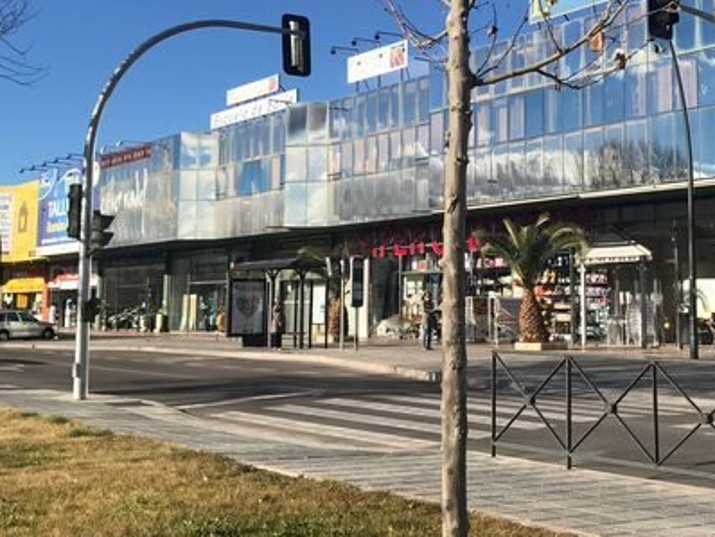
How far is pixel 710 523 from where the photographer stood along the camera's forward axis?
24.6 feet

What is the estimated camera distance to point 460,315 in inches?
167

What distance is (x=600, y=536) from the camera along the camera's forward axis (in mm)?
6957

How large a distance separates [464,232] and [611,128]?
32824 millimetres

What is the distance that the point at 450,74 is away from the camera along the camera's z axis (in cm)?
424

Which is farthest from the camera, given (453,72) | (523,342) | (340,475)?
(523,342)

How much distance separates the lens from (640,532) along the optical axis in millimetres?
7120

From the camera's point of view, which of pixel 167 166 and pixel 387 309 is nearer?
pixel 387 309

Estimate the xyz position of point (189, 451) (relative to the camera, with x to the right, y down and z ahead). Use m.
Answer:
(-1.57, 1.72, 10.87)

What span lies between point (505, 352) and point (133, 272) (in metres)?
39.1

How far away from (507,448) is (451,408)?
7.89 meters

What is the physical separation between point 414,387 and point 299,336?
17.8m

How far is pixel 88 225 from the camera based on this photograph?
18726 millimetres

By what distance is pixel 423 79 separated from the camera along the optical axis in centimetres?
4475

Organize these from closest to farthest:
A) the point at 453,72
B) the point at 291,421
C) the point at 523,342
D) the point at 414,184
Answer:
the point at 453,72, the point at 291,421, the point at 523,342, the point at 414,184

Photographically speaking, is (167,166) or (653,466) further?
(167,166)

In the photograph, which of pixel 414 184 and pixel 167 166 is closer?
pixel 414 184

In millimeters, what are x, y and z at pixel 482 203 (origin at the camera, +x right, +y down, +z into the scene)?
(4634, -2395, 40988)

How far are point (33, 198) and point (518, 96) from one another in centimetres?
4511

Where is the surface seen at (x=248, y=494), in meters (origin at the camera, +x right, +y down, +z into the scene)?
(-0.76, 1.60, 8.20)

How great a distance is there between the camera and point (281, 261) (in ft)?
122

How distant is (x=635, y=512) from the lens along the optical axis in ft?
25.9

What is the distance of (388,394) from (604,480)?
1011 cm
